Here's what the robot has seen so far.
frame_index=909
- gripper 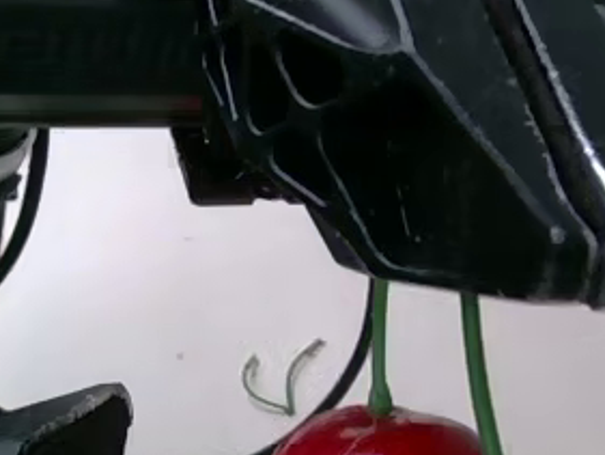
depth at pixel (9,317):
470 millimeters
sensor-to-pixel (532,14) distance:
67 millimeters
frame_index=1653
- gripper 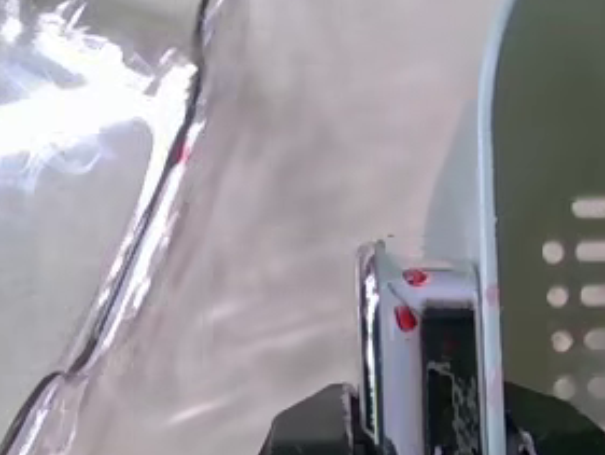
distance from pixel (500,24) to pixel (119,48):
137 millimeters
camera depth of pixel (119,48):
205 millimeters
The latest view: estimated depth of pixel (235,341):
178 millimeters
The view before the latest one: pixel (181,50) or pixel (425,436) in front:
pixel (425,436)
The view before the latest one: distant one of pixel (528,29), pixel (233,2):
pixel (233,2)
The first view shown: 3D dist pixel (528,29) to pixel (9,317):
446 millimeters
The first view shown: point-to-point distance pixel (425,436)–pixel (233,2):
52 millimeters
